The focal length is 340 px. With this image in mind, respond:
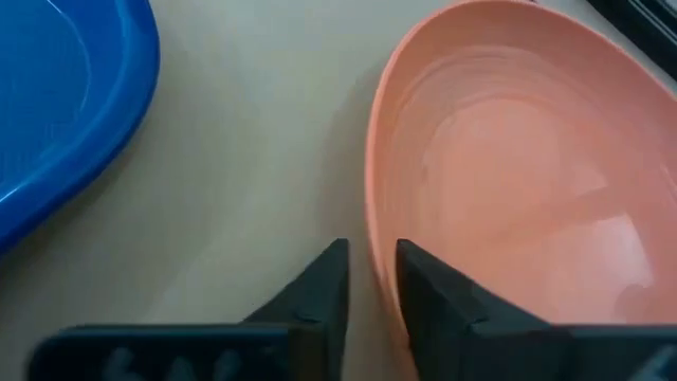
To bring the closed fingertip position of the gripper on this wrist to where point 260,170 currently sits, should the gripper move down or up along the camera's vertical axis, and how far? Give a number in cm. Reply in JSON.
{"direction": "up", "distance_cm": 2.8}

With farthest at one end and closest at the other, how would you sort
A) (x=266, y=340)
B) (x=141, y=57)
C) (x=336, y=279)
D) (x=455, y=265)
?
1. (x=455, y=265)
2. (x=141, y=57)
3. (x=336, y=279)
4. (x=266, y=340)

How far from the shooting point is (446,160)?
0.160 metres

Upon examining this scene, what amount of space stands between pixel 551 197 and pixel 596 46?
0.097 m

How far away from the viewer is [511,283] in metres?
0.149

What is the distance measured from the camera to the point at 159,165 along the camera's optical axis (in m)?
0.117

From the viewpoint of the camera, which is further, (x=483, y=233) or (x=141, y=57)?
(x=483, y=233)

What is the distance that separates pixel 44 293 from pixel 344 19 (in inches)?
6.58

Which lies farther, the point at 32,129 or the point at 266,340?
the point at 32,129

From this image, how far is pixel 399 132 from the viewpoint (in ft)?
0.491

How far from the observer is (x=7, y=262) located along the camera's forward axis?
0.092 metres

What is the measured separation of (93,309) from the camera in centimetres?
9.6

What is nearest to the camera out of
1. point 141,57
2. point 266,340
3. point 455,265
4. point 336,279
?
point 266,340

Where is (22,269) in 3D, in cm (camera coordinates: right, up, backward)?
(-8.8, -2.1, -9.3)

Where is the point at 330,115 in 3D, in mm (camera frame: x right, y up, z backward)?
(-5, 35, -152)

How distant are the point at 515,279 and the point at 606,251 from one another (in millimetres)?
65

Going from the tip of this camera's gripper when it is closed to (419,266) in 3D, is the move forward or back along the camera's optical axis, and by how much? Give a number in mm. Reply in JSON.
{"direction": "back", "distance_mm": 26}

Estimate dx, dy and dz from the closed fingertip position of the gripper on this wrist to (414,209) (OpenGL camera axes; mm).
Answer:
(20, 13, -33)

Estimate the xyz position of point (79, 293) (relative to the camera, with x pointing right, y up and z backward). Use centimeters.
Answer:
(-7.4, -2.8, -9.6)

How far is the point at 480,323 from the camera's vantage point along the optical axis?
0.189 ft

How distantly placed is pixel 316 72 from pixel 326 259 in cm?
10.1

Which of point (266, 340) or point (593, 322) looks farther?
point (593, 322)

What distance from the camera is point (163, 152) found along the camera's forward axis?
0.119m

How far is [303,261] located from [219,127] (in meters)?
0.060

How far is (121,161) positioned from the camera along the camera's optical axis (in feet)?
0.368

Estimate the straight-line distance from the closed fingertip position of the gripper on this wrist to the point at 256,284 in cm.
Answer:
4.1

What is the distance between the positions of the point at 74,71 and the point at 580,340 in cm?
15.1
